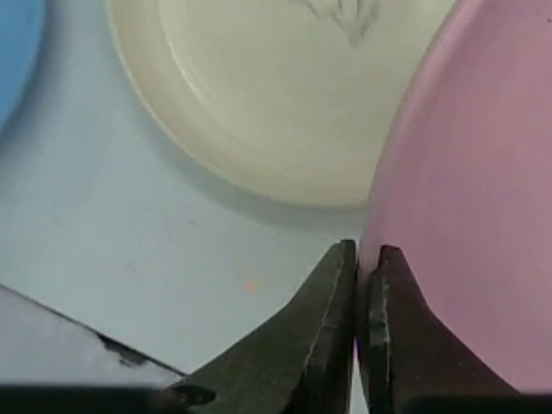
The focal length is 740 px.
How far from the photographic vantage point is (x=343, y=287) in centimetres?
12.0

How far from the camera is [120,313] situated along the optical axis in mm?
372

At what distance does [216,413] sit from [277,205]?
10.87 inches

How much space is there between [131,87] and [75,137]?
53mm

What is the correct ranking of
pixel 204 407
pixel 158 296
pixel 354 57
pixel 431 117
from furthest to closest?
pixel 158 296
pixel 354 57
pixel 431 117
pixel 204 407

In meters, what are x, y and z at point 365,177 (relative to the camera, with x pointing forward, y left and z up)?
(0.324, -0.040, 0.013)

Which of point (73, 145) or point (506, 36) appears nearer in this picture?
point (506, 36)

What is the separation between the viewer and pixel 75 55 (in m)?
0.37

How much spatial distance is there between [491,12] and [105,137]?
0.27 meters

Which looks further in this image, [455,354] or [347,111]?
[347,111]

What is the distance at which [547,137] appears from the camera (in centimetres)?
14.9

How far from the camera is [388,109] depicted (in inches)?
12.78

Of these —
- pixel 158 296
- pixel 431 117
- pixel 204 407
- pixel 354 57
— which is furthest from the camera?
pixel 158 296

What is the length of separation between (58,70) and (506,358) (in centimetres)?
27.3

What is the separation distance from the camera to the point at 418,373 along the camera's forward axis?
8.3cm

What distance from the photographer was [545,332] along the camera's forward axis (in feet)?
0.56

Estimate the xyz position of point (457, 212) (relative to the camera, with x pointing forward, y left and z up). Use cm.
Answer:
(15.0, -3.8, -0.1)

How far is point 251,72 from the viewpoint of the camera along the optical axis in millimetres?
339

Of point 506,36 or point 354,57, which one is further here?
point 354,57

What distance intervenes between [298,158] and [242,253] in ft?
0.18

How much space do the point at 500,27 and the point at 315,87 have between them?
0.20 metres

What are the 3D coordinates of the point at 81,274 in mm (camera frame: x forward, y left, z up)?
(375, 92, -32)

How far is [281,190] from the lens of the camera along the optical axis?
0.32 m
